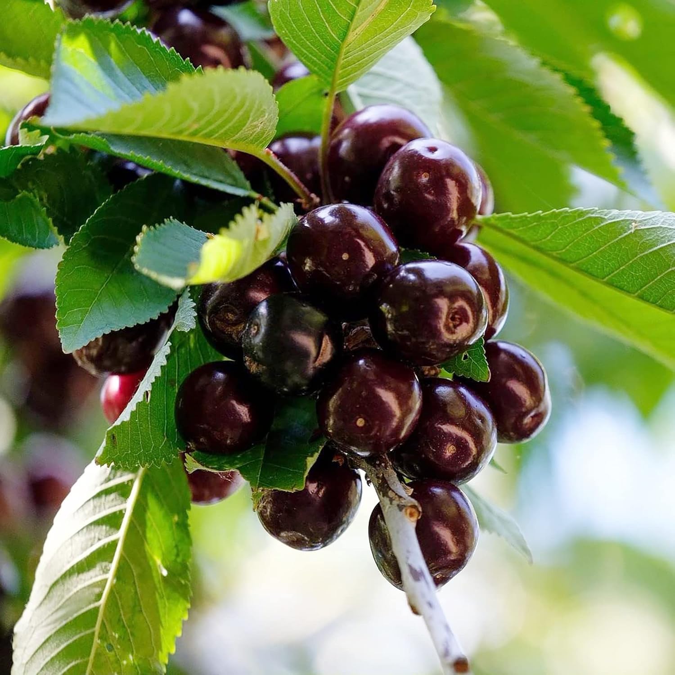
### Looking at the green leaf located at (111, 267), how wide is it? In inches, please. A rough figure will do. Use a full sentence.
To fit around the green leaf located at (111, 267), the fingers should spread 1 inch.

### For a two-finger grasp, how wide is the blemished cherry located at (429, 311)? In inches, please. A rough figure will do. Use a full sentence.
The real width of the blemished cherry located at (429, 311) is roughly 1 inch.

### How far away does the green leaf located at (111, 267) sit from the point where this was shot? In inches, please. A rough figure will do. Use a full sentence.
The green leaf located at (111, 267) sits 11 inches from the camera.

### I'd like to know the distance between the green leaf located at (111, 267) and the blemished cherry located at (429, 311). In inches, please. A rough figure will do. Use a full sentence.
From the green leaf located at (111, 267) to the blemished cherry located at (429, 311) it is 3 inches.

### Tell me how far into the scene the blemished cherry located at (429, 311) sits, measured from the camera. In inches, please. A rough figure will do. Use a full sentence.
Seen from the camera, the blemished cherry located at (429, 311) lies at a depth of 9 inches.

